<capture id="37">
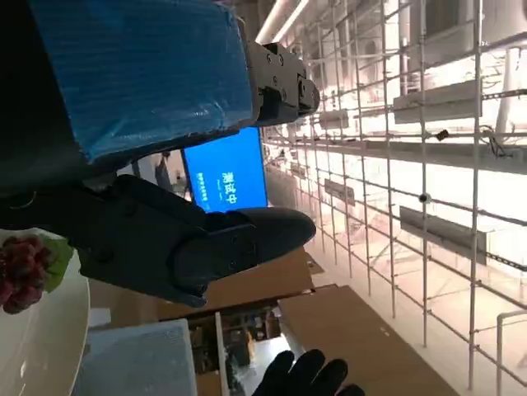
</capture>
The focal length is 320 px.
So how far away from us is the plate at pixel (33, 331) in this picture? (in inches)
14.8
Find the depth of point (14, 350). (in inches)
13.4
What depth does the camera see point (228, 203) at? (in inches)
63.6
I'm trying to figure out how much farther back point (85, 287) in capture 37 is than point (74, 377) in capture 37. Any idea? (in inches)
3.1
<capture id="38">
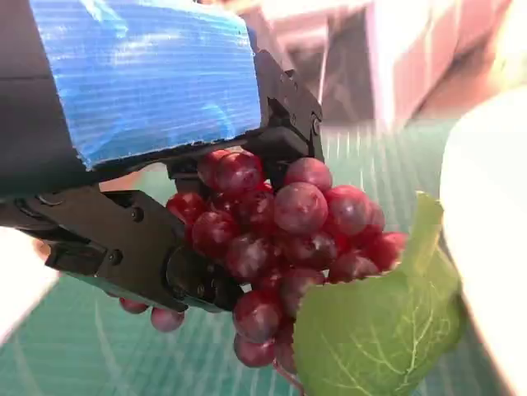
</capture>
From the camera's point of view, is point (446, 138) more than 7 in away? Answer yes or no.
yes
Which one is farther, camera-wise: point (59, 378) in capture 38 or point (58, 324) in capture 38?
point (58, 324) in capture 38
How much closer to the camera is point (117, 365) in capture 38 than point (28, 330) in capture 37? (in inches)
6.8
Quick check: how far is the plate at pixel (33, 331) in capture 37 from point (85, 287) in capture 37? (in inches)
3.0
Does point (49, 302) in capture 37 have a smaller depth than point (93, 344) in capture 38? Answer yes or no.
no
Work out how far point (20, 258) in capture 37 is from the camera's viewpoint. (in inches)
13.4
